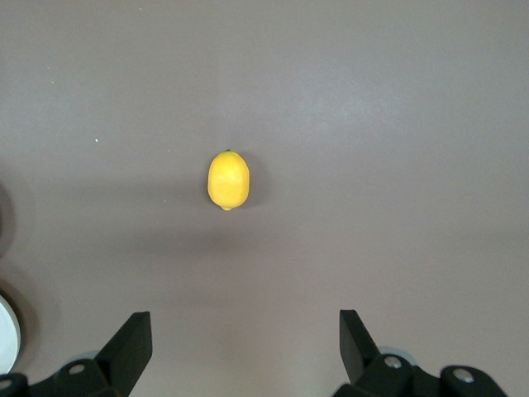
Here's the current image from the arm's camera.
need to line up on the lemon, how much each way left 4.1cm / up 5.6cm
How much farther forward along the tool axis is the lemon than the fingertips? approximately 30.5cm
